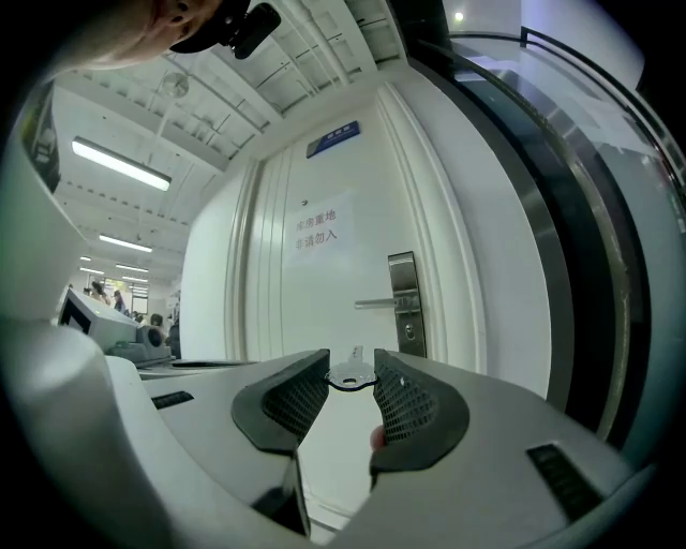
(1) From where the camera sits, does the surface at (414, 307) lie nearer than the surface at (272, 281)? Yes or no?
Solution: Yes.
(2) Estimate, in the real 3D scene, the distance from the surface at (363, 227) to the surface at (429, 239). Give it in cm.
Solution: 20.5
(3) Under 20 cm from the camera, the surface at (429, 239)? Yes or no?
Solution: No.
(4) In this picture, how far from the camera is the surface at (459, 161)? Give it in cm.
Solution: 36.6
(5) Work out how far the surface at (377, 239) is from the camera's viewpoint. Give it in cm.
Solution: 46.9
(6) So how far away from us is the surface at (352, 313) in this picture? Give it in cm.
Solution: 45.6
